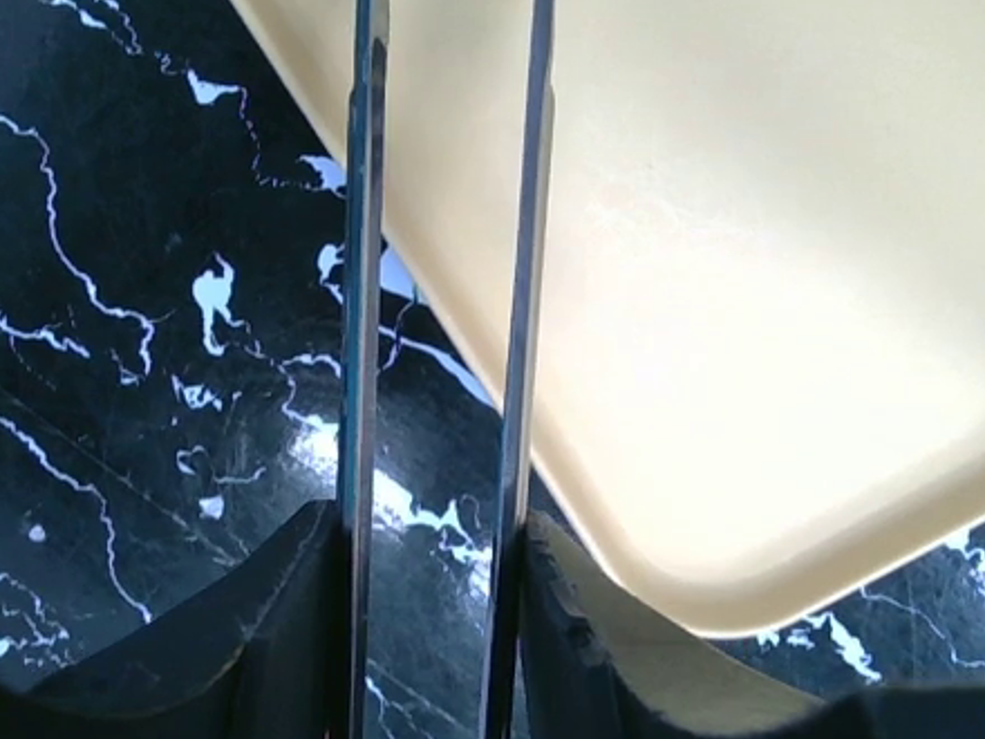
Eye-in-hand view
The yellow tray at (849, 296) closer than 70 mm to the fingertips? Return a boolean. False
